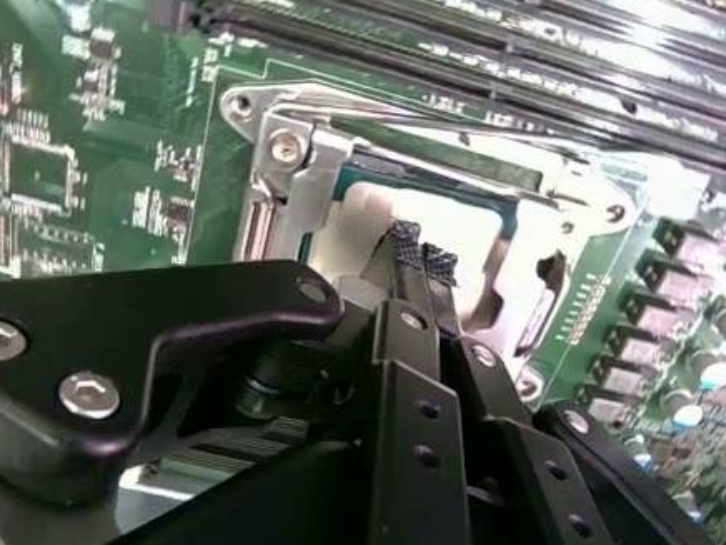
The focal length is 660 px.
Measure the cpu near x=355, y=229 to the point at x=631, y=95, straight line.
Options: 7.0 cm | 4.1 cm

7.0 cm

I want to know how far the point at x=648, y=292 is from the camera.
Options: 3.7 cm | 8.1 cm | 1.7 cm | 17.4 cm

17.4 cm

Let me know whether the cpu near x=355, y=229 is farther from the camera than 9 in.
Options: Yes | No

No

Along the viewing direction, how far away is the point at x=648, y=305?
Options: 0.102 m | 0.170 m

0.170 m

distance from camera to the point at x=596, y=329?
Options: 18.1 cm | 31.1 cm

18.1 cm

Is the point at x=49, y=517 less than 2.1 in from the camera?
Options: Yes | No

No

